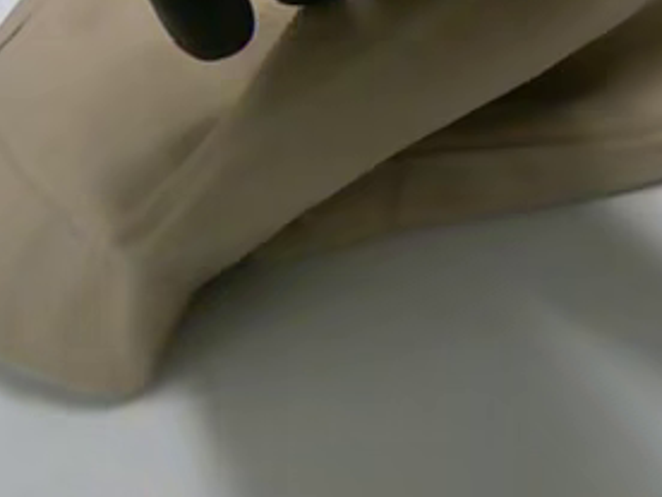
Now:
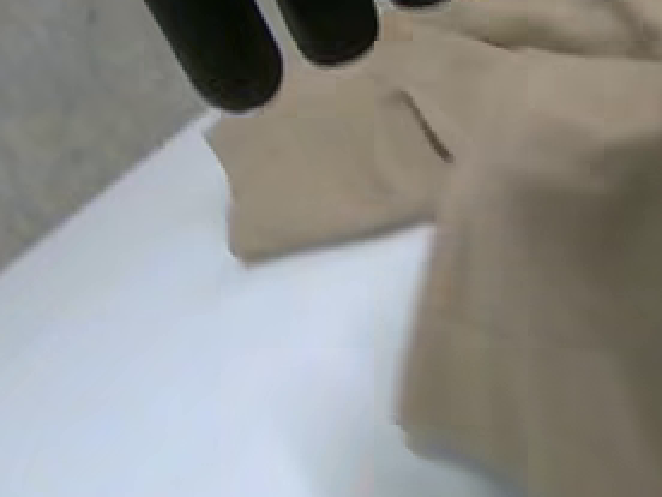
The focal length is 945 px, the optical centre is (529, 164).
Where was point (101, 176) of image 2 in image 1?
out of view
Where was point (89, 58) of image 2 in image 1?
out of view
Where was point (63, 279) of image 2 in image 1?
out of view
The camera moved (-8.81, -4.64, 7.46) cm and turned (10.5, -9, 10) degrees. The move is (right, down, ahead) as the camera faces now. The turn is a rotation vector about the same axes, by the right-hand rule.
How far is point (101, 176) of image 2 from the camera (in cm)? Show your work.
Same point in image 1: out of view, so can't triangulate
Depth by eye ≈ 60.9 cm
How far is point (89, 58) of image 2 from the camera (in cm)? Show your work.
Same point in image 1: out of view, so can't triangulate
Depth by eye ≈ 58.7 cm
